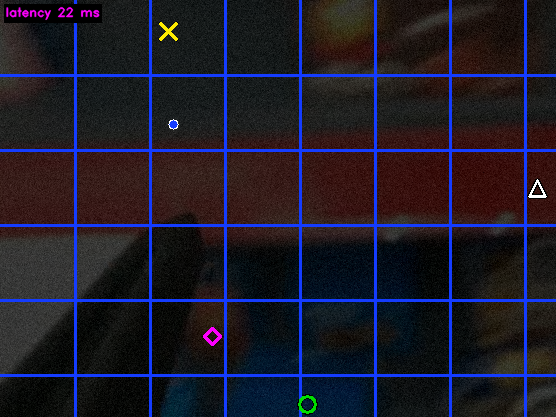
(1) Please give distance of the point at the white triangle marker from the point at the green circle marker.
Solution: About 14.1 inches apart.
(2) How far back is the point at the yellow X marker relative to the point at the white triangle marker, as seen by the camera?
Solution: Approximately 3.9 inches.
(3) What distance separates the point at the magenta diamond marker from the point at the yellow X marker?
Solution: Around 14.8 inches, point to point.
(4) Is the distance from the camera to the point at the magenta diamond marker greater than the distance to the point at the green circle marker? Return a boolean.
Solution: True
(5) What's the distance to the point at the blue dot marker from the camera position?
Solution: Roughly 10.8 inches.
